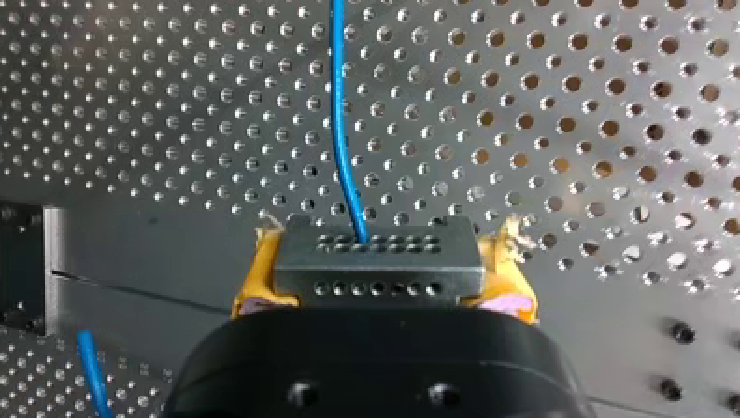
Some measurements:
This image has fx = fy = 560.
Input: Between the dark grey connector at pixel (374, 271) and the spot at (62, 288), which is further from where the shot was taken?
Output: spot at (62, 288)
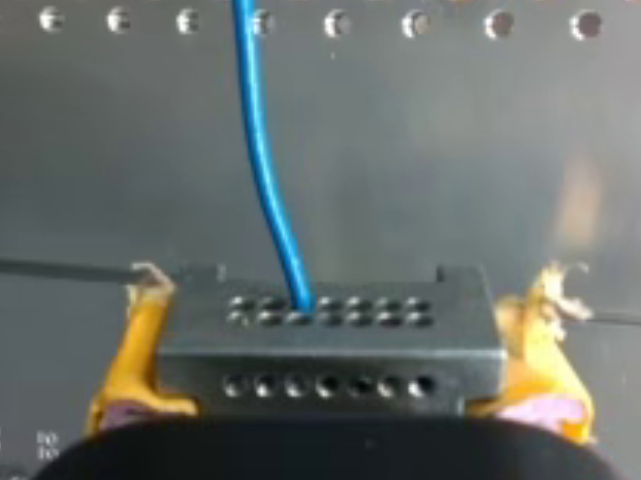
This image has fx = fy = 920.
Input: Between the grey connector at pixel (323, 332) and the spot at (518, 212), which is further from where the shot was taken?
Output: spot at (518, 212)
